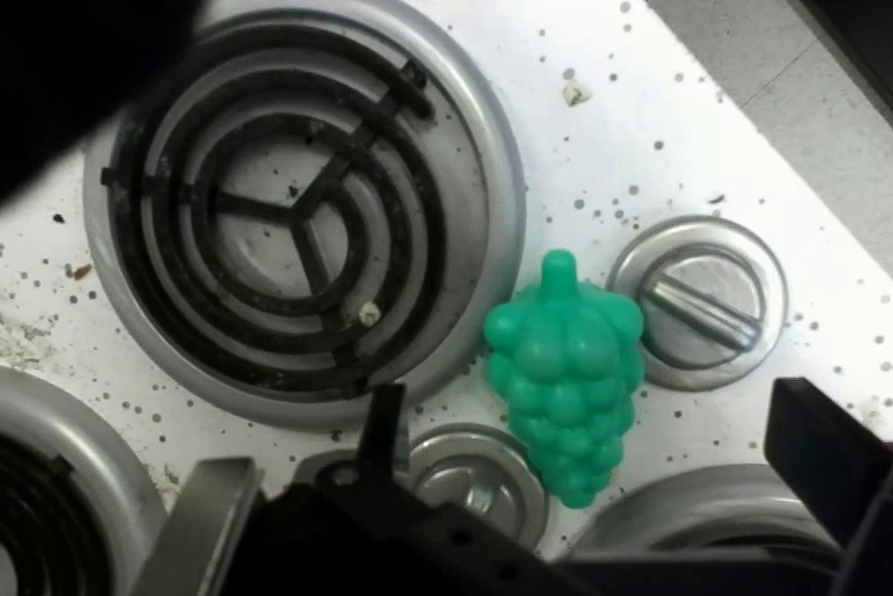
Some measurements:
[request] Were the burner exchanged with an item placed at the very middle of the picture, in which direction, left or right, would the burner be carried?
[reply] right
[request] If the image were rotated 180 degrees, which side would the knob be on, right or left?
[reply] left
[request] Suppose a straight sweep across the picture passes the green toy and then the burner. Does it end on the right or left side?
[reply] left
[request] If pixel rows were numbered from the bottom of the photo upward, which of the burner or the green toy would sit on a higher-numbered row?
[reply] the burner
[request] If a robot misplaced the green toy onto the knob's location, which direction in the image fixes it, right or left?
[reply] left
